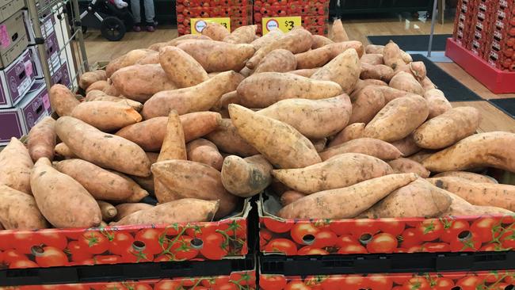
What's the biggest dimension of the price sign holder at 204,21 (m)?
0.20
